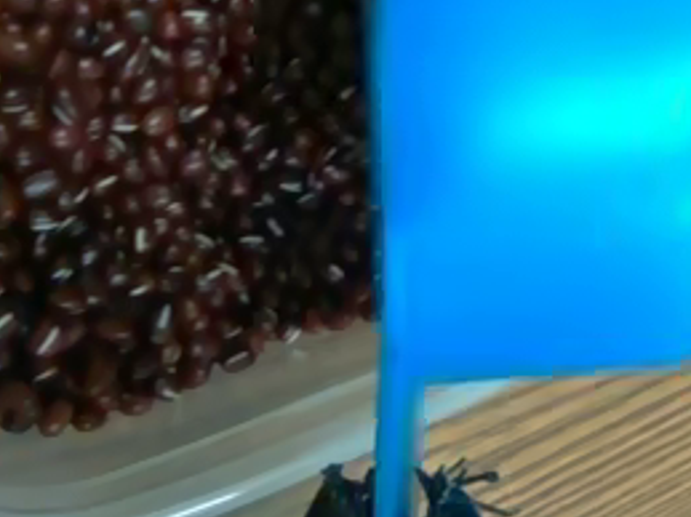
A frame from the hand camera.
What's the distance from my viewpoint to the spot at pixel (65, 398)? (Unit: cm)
16.4
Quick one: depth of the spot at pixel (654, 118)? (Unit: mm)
91
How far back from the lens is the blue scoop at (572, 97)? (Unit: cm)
9.1
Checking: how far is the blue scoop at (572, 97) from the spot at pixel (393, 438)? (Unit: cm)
4.0
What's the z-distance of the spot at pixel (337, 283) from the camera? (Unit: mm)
189
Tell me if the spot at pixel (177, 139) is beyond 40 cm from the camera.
no
